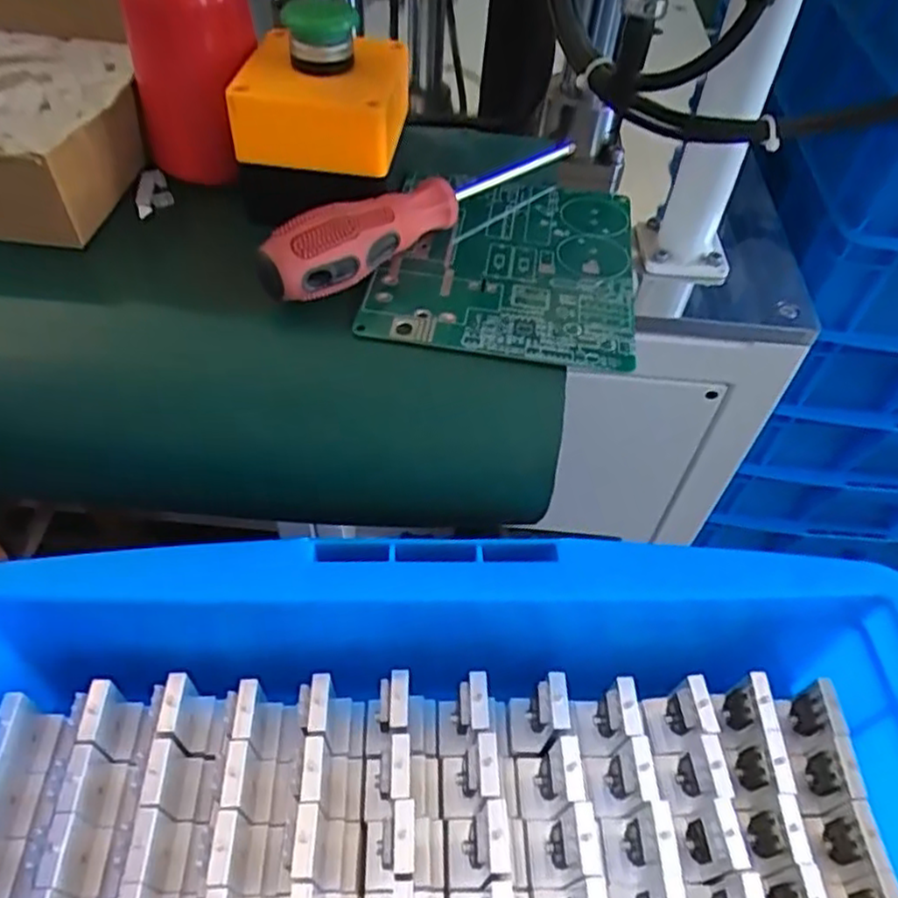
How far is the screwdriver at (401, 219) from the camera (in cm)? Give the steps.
Edge pixels: (267, 292), (571, 141)
Physical size parallel to the image plane: about 16.6 cm
Size in pixels = sqrt((571 - 267)^2 + (292 - 141)^2) = 339 px
Focal length: about 700 px
Depth = focal length * physical size / size in pixels = 700 * 16.6 / 339 = 34.3 cm
